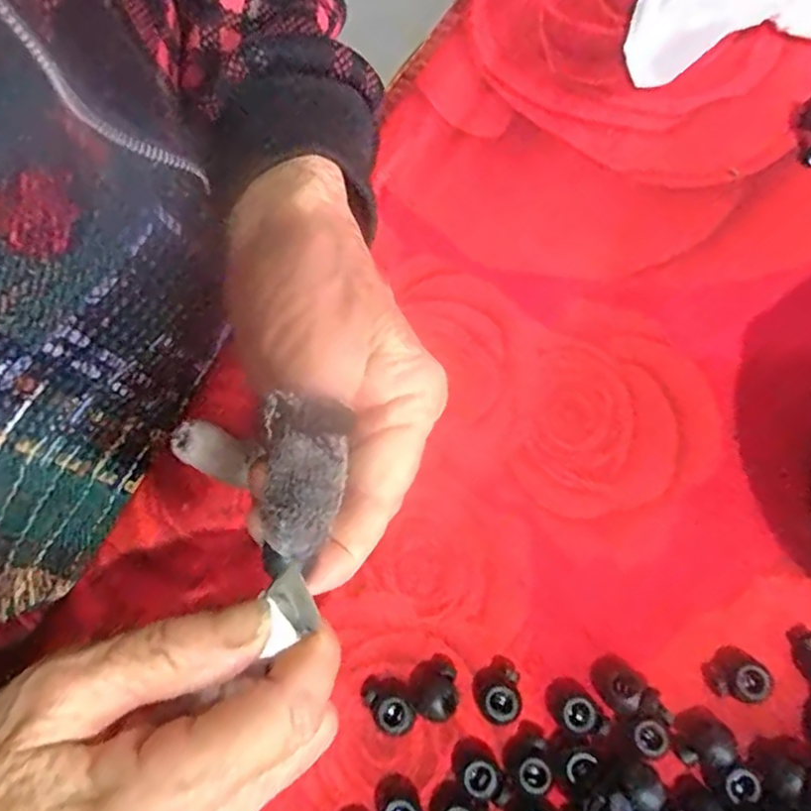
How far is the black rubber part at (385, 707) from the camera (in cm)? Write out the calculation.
Edge pixels: (372, 678), (401, 735)
True size ~ 2.4 cm
Apparent size = sqrt((401 - 372)**2 + (735 - 678)**2) = 64 px
Focal length ~ 660 px
Depth = focal length * true size / apparent size = 660 * 2.4 / 64 = 24.8 cm
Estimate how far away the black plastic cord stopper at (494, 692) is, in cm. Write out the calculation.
Edge pixels: (497, 659), (497, 725)
True size ~ 2.4 cm
Apparent size = 725 - 659 = 66 px
Depth = focal length * true size / apparent size = 660 * 2.4 / 66 = 24.0 cm
